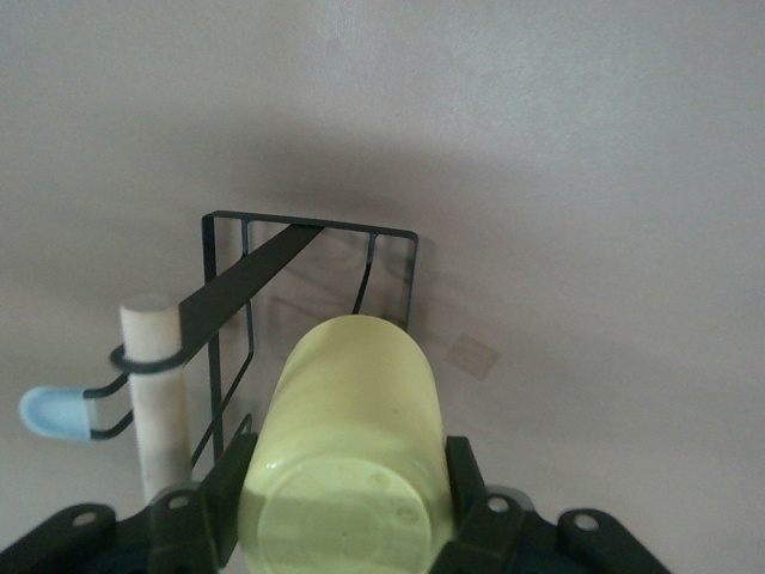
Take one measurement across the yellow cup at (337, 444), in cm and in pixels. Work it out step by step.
Actual span ≈ 5.4 cm
Edge pixels: (257, 444), (442, 444)
Span in the image = 442 − 257 = 185 px
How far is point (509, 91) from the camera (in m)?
0.246
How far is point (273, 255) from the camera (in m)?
0.210
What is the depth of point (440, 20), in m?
0.238
